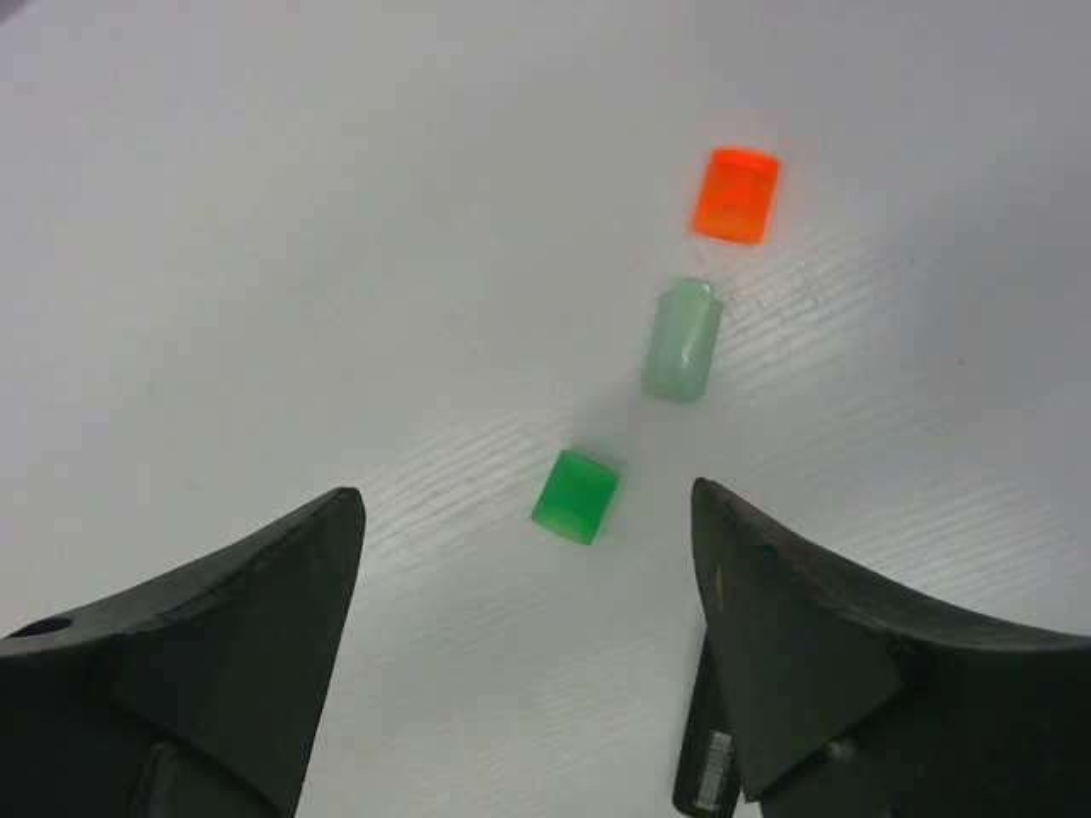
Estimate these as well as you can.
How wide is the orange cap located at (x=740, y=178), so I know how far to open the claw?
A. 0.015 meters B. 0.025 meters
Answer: B
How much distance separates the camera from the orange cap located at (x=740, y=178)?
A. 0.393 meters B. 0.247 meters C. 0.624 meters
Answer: B
